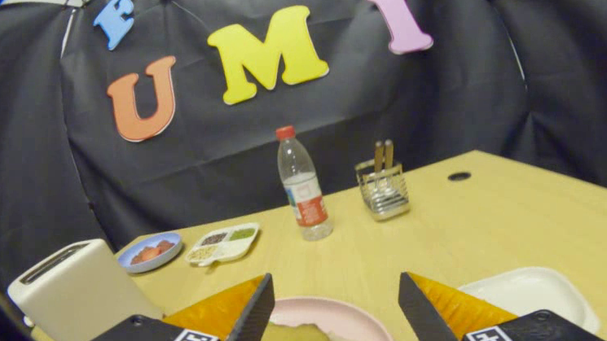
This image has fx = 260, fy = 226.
> From the camera, how far is the spot at pixel <192, 64>? Reply in plain English.
I'd say 782 mm.
> From the camera, how far is the spot at pixel <180, 154>? Reply in plain English.
I'd say 826 mm.
> From the camera, how far is the spot at pixel <328, 76>? Reply in plain English.
I'd say 778 mm.
> From the camera, how far is the spot at pixel <551, 264>? Reply in plain English.
I'd say 177 mm.
> From the camera, how far is the spot at pixel <549, 57>? Reply in plain English.
I'd say 459 mm.
